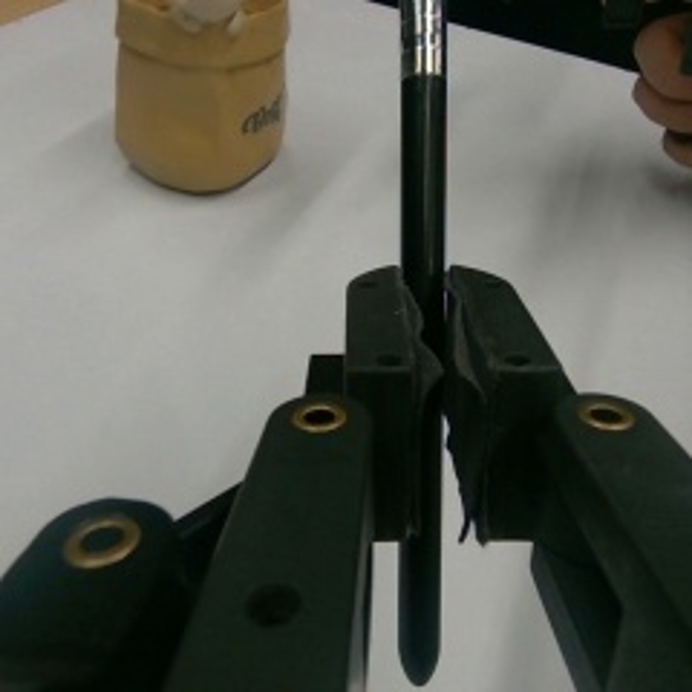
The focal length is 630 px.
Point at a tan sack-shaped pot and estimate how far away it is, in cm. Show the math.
Position in the image: (200, 73)
Opposite edges: (116, 96), (284, 96)
Apparent size = 284 - 116 = 168 px
True size ≈ 7.4 cm
Depth = focal length * true size / apparent size = 630 * 7.4 / 168 = 27.8 cm
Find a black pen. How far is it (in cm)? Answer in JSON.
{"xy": [428, 284], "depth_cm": 9.5}
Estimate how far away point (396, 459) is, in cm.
8.2
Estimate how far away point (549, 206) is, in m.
0.34
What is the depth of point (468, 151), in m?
0.37
